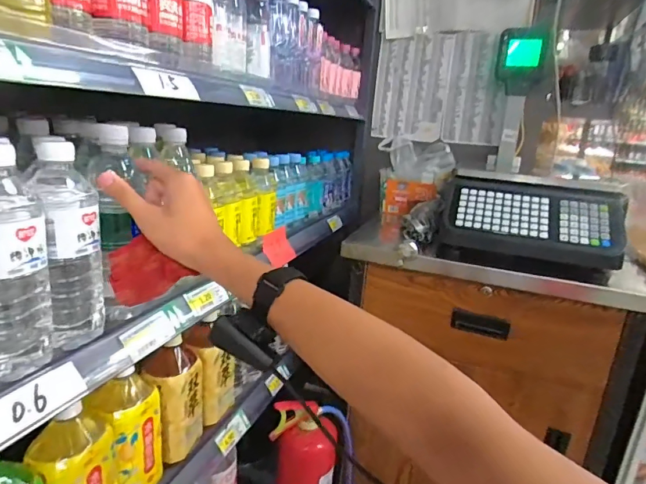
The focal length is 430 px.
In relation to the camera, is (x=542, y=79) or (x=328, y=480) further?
(x=542, y=79)

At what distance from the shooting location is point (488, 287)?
0.842 m

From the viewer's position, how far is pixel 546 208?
33.39 inches

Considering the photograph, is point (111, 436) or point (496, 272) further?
point (496, 272)

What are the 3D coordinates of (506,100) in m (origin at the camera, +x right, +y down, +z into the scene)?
(0.512, -0.396, 1.209)

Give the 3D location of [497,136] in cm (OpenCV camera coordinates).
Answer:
(48.9, -29.7, 121.5)

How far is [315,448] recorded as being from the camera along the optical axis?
3.092ft

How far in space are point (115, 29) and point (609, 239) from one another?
81.9cm

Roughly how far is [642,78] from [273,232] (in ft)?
3.843

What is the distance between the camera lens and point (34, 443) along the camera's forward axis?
19.61 inches

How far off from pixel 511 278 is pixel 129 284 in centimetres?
64.7

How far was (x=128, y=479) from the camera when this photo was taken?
58.1cm

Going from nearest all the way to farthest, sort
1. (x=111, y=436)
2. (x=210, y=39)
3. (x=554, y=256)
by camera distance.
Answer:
(x=111, y=436) → (x=210, y=39) → (x=554, y=256)

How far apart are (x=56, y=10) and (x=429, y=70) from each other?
1067mm

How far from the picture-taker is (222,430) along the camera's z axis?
2.533ft

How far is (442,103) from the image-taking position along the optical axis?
4.179ft

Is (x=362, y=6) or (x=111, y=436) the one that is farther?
(x=362, y=6)

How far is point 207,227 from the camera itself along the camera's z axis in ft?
1.496

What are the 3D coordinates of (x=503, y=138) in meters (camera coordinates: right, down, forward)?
(0.500, -0.285, 1.198)

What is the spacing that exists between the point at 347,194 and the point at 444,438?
1.062m

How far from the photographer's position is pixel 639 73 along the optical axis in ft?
4.090

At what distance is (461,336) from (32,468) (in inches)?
29.39

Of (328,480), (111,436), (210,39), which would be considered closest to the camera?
(111,436)
